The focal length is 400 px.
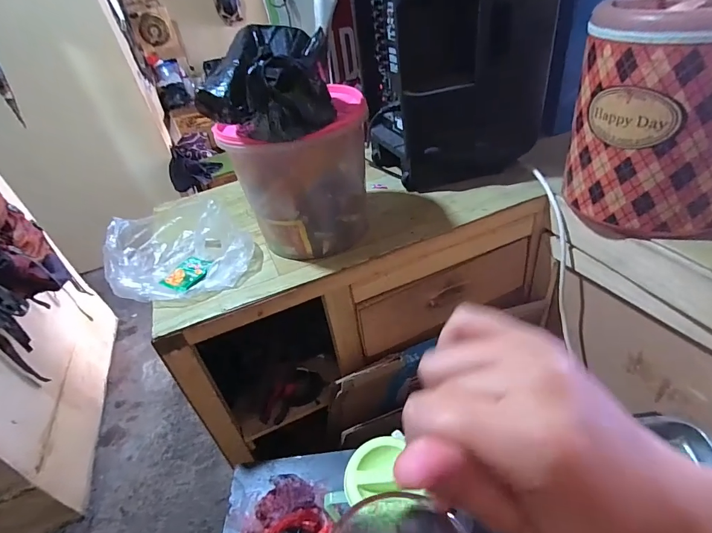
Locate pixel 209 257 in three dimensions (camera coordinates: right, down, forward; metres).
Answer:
(-0.282, -0.017, 0.762)

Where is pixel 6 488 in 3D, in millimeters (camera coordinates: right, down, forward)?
(-1231, 784, 1399)

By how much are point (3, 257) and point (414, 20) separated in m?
1.482

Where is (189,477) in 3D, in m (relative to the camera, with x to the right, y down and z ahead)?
(-0.652, 0.829, 1.555)

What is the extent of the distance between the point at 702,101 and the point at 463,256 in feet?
1.368

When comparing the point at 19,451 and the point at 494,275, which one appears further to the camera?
the point at 19,451

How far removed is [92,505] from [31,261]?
962 mm

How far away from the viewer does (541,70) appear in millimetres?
784

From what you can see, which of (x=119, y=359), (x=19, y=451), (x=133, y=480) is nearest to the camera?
(x=19, y=451)

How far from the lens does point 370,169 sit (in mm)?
1059

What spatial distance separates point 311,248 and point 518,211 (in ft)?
1.422

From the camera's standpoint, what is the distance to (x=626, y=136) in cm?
59.2

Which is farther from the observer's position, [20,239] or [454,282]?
[20,239]

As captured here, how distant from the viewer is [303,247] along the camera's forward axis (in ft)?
2.366

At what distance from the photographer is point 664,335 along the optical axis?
702 mm

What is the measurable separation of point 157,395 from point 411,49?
1.828m

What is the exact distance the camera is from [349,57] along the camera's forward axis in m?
1.221

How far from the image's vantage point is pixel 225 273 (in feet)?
2.329

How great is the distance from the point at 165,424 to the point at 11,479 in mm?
518

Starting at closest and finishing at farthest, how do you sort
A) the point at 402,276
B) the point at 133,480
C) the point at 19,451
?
1. the point at 402,276
2. the point at 19,451
3. the point at 133,480

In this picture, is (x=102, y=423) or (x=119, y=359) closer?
(x=102, y=423)

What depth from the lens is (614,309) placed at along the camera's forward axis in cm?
78.3

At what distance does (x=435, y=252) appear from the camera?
0.754 metres
